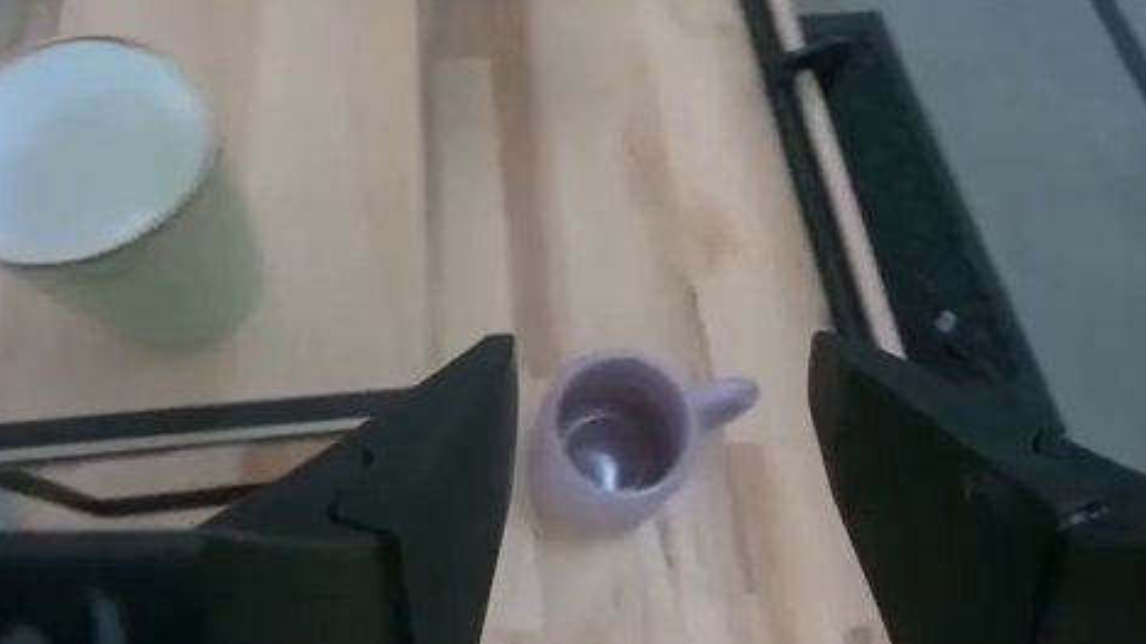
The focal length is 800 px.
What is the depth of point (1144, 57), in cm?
197.1
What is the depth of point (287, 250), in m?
0.39
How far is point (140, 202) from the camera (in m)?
0.28
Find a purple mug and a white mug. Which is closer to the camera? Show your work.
Purple mug: at (620, 429), depth ≈ 45.9 cm
White mug: at (64, 184), depth ≈ 27.4 cm
Compare the depths: 27.4 < 45.9
Closer to the camera: white mug
